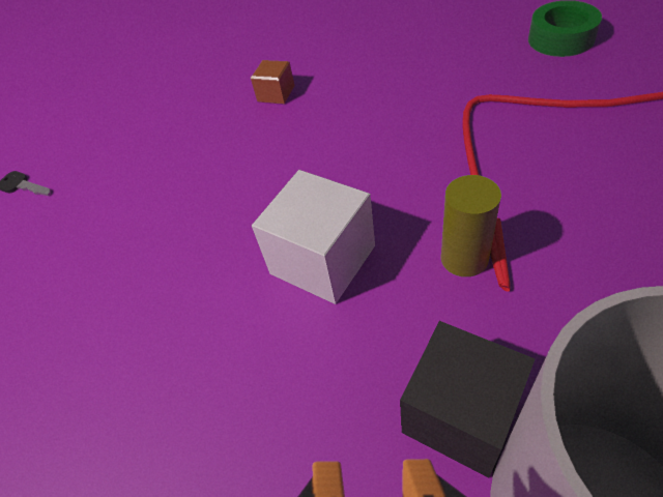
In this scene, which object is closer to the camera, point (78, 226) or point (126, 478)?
point (126, 478)

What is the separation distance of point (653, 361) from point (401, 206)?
0.178 m

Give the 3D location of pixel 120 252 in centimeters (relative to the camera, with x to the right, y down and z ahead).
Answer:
(-14.3, 0.2, 33.7)

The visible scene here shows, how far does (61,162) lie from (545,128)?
14.70 inches

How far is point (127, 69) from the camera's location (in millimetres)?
483

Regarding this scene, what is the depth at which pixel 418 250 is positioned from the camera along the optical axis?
0.307m

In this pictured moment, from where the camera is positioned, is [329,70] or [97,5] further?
[97,5]

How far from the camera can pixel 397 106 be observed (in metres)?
0.394

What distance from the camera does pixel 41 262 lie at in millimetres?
341

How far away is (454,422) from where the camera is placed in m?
0.202

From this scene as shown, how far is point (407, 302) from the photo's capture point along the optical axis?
28.6 centimetres

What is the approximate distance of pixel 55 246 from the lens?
348mm

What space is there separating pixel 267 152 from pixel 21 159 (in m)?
0.218

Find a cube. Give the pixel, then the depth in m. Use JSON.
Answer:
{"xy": [316, 234], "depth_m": 0.263}

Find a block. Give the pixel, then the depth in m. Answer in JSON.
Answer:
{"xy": [464, 397], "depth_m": 0.208}

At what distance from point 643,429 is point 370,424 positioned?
0.374 ft

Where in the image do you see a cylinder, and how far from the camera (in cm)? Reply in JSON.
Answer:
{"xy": [469, 224], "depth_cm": 25.6}

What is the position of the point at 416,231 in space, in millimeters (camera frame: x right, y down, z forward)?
(53, -11, 316)

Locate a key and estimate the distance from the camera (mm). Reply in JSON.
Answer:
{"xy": [20, 182], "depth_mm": 393}

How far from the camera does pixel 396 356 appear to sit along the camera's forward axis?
267 millimetres
